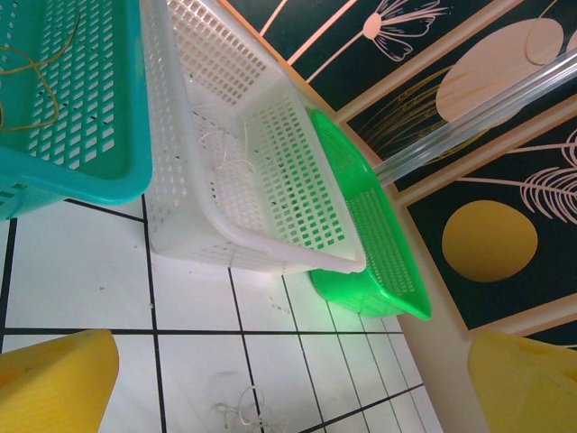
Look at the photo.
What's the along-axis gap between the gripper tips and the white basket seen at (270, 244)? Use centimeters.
Roughly 15.8 cm.
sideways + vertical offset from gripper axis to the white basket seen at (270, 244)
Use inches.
0.6 in left, 2.4 in down.
